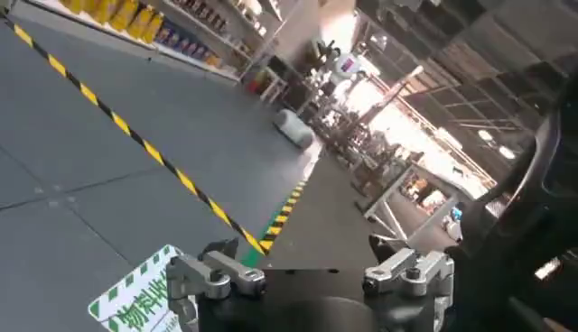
Does the camera see point (187,168) at a greater distance than point (90,279)? (yes/no)
Yes.
what depth is point (32,210) at
No need to be exact.
67 cm.
I'd like the distance from the camera to point (300,201). No need to be exact.
226 cm.
Please give distance of point (32,210) from point (300,201). No need to be exact.
172 cm.
Estimate the distance that separates point (479,314) and point (187,168). No need to be exact.
121 cm.
Camera distance of point (42,95)? No need to be exact.
105 cm.
